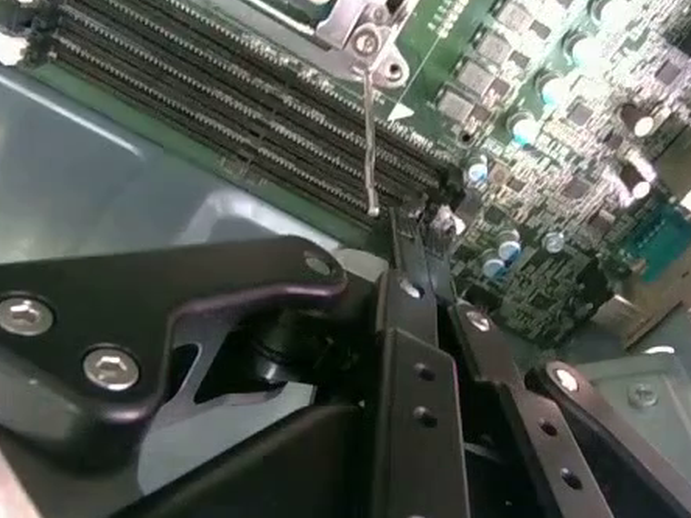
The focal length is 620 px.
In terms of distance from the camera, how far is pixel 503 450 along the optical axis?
0.091m

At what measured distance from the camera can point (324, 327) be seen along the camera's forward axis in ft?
0.366

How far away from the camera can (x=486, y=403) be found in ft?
0.336

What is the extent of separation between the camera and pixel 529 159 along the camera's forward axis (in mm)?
208

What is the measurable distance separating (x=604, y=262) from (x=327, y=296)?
15.1 centimetres

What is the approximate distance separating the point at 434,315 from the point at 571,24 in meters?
0.116

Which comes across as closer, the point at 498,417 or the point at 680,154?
the point at 498,417

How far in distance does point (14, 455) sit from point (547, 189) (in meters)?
0.186

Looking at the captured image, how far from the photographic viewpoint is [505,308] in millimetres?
240

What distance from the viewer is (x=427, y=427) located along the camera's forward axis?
82 millimetres

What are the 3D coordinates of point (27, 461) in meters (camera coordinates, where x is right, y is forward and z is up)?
(-0.035, 0.068, -0.023)

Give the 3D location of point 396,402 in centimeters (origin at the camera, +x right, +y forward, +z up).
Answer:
(0.7, 8.3, -2.0)

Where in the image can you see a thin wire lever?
(372, 134)

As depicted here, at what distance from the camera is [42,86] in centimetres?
20.8

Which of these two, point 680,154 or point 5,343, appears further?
point 680,154

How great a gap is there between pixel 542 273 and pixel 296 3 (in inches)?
5.05

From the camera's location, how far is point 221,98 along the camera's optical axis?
0.673 ft

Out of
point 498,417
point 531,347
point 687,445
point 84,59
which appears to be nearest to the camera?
point 498,417
